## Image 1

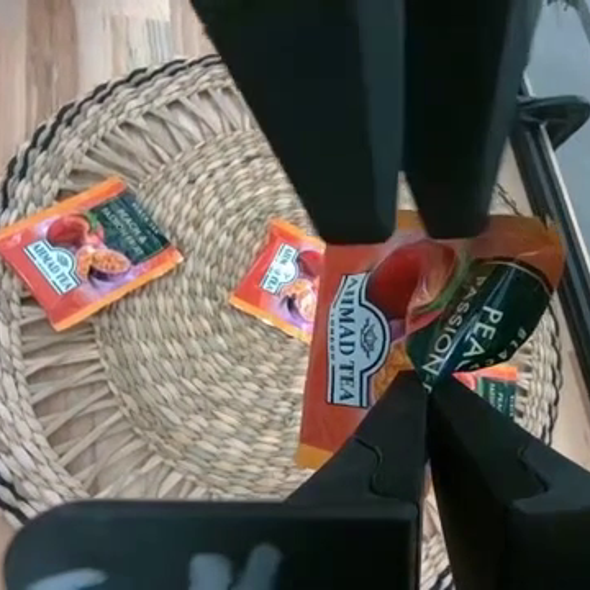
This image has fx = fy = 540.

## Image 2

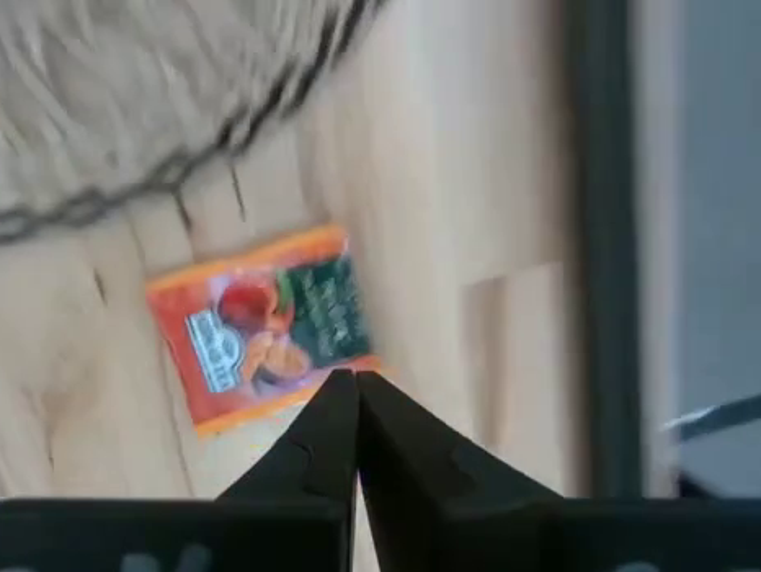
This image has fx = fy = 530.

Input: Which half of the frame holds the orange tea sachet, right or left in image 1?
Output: Left.
